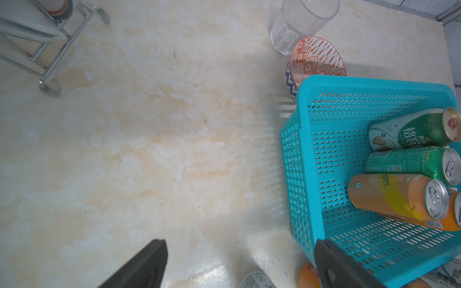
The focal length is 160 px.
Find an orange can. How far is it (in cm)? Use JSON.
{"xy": [412, 196], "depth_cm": 22.6}
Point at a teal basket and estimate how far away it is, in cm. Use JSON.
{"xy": [397, 249], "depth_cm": 25.6}
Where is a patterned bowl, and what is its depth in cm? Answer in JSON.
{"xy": [316, 58], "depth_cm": 28.3}
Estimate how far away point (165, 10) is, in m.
0.25
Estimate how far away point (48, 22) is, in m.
0.15
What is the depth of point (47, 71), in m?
0.20
